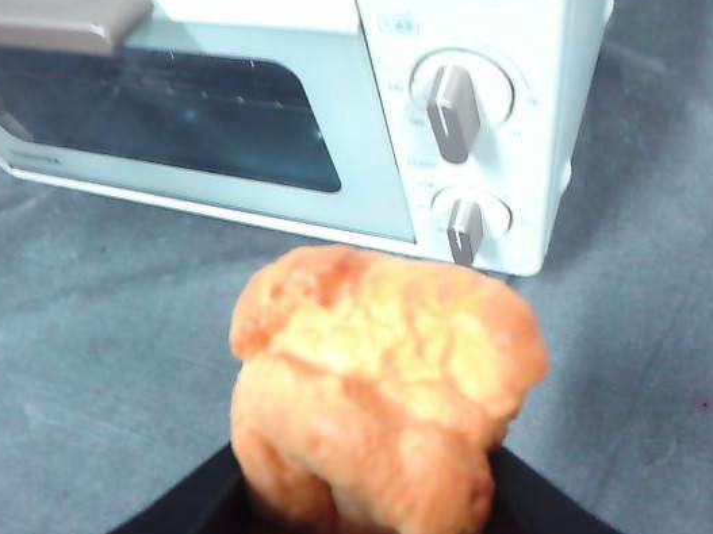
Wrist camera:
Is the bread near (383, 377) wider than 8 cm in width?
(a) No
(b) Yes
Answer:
a
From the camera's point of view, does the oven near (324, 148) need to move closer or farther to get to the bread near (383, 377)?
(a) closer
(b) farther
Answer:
a
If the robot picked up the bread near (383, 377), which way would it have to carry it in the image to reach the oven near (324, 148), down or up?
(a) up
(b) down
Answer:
a
